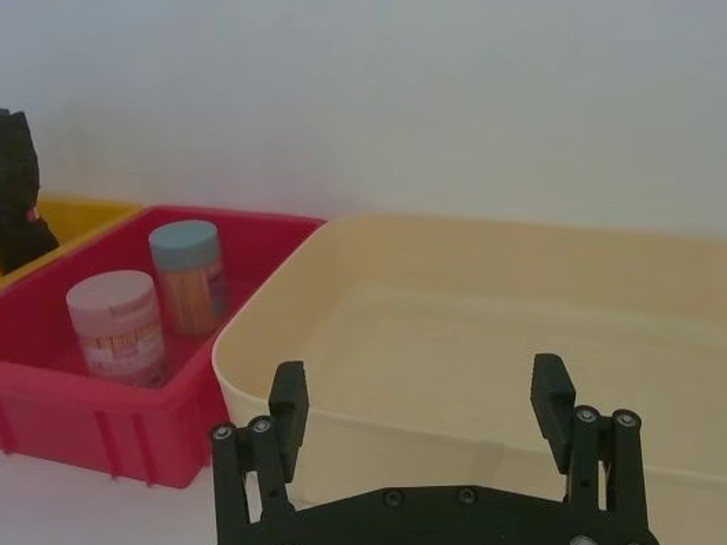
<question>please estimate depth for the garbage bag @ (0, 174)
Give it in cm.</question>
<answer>Roughly 40.5 centimeters</answer>
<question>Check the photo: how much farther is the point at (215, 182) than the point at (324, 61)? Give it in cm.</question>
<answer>Roughly 9.3 centimeters</answer>
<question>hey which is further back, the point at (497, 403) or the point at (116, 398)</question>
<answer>The point at (497, 403)</answer>
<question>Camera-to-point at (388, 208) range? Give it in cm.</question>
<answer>Roughly 47.4 centimeters</answer>
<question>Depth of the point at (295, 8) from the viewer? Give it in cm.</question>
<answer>Roughly 42.0 centimeters</answer>
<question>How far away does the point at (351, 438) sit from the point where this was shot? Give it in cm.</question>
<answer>Roughly 21.7 centimeters</answer>
